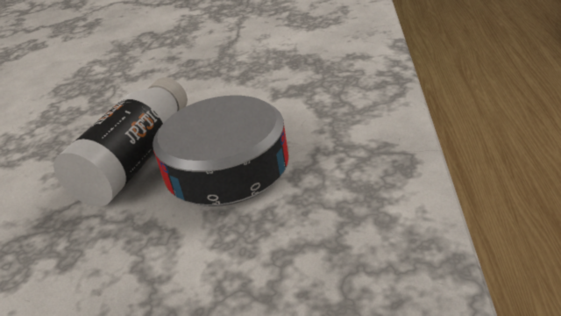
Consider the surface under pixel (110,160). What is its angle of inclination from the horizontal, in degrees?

59

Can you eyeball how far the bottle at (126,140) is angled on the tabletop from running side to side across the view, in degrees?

70

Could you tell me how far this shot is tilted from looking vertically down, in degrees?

55

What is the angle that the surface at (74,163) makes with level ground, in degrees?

90

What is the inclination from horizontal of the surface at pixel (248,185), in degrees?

90

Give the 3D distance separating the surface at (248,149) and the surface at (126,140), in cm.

9

